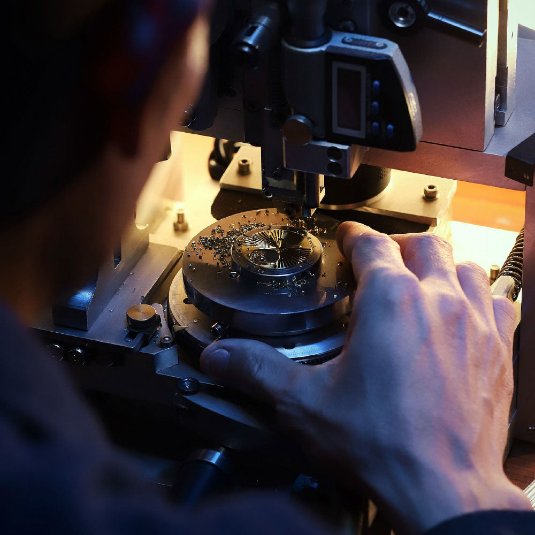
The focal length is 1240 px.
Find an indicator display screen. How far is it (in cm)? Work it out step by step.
Pixel: (349, 99)
Edge pixels: (347, 63), (350, 136)
Size in pixels = sqrt((350 - 347)**2 + (136 - 63)**2) = 73 px
Actual size ~ 4.1 cm
Distance = focal length * actual size / size in pixels = 1240 * 4.1 / 73 = 69.6 cm
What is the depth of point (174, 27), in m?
0.579
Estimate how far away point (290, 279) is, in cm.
77.9
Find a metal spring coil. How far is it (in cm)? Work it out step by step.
Pixel: (514, 264)
Edge pixels: (512, 299), (522, 227)
Size in pixels = sqrt((522 - 512)**2 + (299 - 227)**2) = 73 px
Actual size ~ 5.0 cm
Distance = focal length * actual size / size in pixels = 1240 * 5.0 / 73 = 84.9 cm
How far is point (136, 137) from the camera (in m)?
0.590
